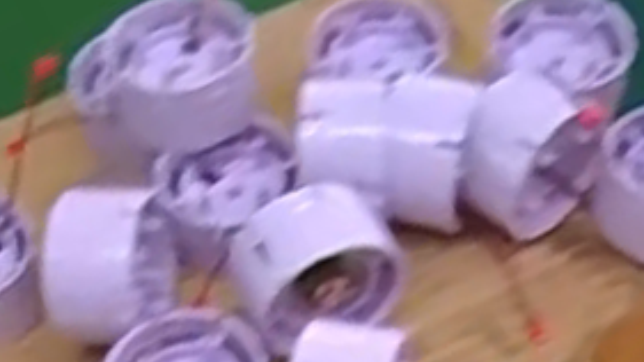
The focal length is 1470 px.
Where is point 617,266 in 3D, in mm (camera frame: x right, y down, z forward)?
(92, 27, 457)

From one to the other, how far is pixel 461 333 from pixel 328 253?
50mm

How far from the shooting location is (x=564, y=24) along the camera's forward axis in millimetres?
499

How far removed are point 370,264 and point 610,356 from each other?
135mm

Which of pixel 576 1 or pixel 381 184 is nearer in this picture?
pixel 381 184

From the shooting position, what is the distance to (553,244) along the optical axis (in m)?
0.460

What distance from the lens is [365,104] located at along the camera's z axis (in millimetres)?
449

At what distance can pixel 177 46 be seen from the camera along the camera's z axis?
0.474m

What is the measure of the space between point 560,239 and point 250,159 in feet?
0.334

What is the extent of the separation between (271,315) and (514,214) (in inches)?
3.20

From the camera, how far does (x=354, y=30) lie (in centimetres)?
50.5

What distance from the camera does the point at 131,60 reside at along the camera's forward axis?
0.468 metres

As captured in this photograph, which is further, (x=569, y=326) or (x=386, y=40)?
(x=386, y=40)

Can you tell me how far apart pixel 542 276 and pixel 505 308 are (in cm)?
1.7

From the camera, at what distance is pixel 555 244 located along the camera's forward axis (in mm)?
459

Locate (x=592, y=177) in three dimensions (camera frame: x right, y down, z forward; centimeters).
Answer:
(8.6, -0.1, 47.1)

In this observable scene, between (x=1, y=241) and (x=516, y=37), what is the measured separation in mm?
182

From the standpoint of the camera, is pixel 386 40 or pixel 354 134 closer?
pixel 354 134

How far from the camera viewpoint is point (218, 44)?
471mm

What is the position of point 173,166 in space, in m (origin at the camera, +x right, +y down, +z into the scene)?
(-0.047, -0.005, 0.468)

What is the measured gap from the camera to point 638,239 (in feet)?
1.495
